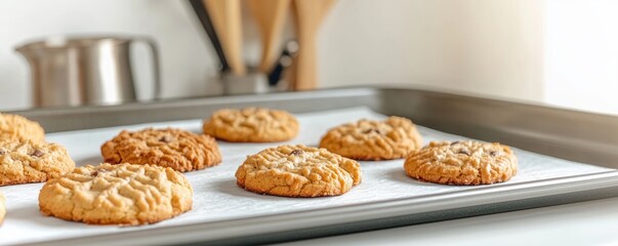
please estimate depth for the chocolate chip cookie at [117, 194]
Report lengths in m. I'd say 0.79m.
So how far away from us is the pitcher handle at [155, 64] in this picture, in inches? Its depth is about 46in.
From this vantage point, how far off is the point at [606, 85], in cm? 97cm.
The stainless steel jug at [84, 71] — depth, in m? Roughly 1.14m.
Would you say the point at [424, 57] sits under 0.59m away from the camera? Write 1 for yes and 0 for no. 0
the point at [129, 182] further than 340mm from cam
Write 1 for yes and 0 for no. 1
